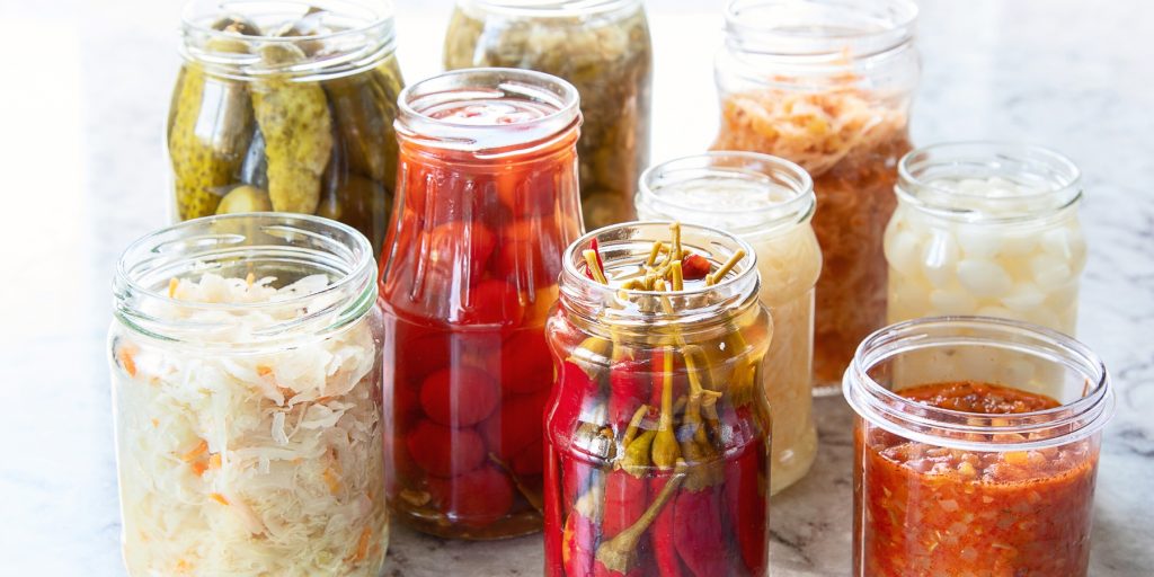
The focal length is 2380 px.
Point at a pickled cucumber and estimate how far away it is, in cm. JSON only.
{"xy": [292, 132], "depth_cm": 98.4}
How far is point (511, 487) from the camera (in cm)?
95.4
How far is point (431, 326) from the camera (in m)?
0.935
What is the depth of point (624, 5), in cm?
106.0
